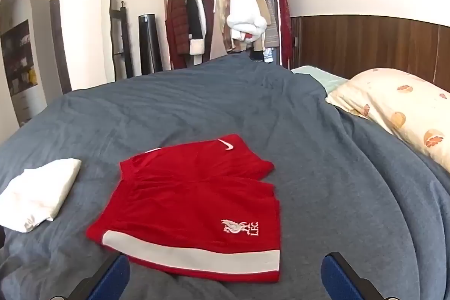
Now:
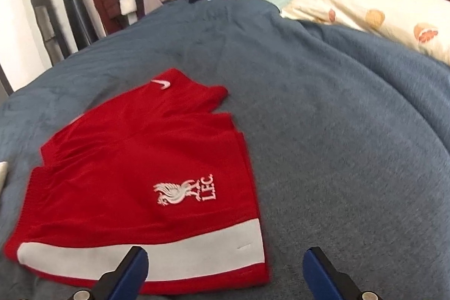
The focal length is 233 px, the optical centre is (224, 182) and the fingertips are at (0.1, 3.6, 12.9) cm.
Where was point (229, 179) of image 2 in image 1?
[267, 227]
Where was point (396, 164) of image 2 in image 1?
[366, 237]
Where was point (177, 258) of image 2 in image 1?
[229, 262]
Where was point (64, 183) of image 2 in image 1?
[148, 199]
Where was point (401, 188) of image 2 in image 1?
[364, 251]
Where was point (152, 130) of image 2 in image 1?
[218, 183]
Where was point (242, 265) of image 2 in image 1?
[266, 270]
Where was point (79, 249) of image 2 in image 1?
[161, 245]
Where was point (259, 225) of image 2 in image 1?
[279, 253]
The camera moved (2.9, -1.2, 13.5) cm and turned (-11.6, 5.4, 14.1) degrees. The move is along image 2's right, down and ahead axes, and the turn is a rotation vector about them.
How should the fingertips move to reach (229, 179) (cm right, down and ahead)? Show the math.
Same point in image 1: (267, 227)
Lens distortion: too large to triangulate
Depth ≈ 18.3 cm
Right of the camera = (x - centre x) · depth / focal length = (229 - 224) · 18.3 / 233 = 0.4 cm
Down from the camera = (y - centre y) · depth / focal length = (179 - 182) · 18.3 / 233 = -0.2 cm
Offset = (right, down, depth) - fingertips = (0.4, -0.2, 18.3) - (0.1, 3.6, 12.9) = (0.3, -3.8, 5.4) cm
Between the fingers? no
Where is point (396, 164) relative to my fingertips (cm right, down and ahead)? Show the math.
Same point in image 1: (366, 237)
Lens distortion: significant, but it mostly cancels in the depth
Without the rotation = (366, 237) rotated by (11.6, -5.4, -14.1) degrees = (339, 157)
Parallax in x = 339 - 396 = -57 px
Pixels from centre = 339 - 224 = 115 px
Depth = (focal length · move right - pixels from centre · move ahead) / parallax = (233 · 2.9 - 115 · 13.5) / (-57) = (675.7 - 1552.5) / (-57) = -876.8 / (-57) = 15.4 cm
Right of the camera ≈ 14.2 cm
Down from the camera ≈ -1.5 cm
Offset = (right, down, depth) - fingertips = (14.2, -1.5, 15.4) - (0.1, 3.6, 12.9) = (14.1, -5.1, 2.5) cm
Between the fingers? no
